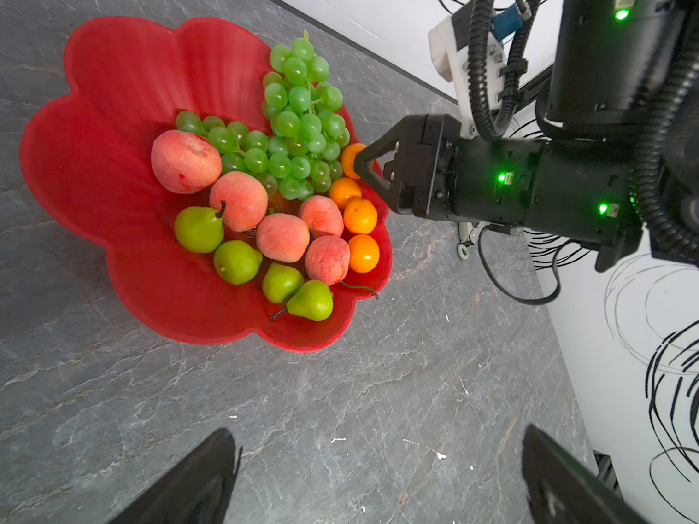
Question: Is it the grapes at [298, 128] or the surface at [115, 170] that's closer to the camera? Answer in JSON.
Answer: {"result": "surface at [115, 170]"}

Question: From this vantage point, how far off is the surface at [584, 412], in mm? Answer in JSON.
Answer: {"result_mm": 596}

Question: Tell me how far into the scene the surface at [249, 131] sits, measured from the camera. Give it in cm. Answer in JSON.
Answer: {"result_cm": 27.3}

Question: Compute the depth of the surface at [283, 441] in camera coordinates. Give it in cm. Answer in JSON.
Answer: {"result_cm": 24.4}

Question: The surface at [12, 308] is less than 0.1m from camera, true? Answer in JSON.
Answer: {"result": false}

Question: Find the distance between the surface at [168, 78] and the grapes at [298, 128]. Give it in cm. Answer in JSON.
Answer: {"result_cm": 9.7}

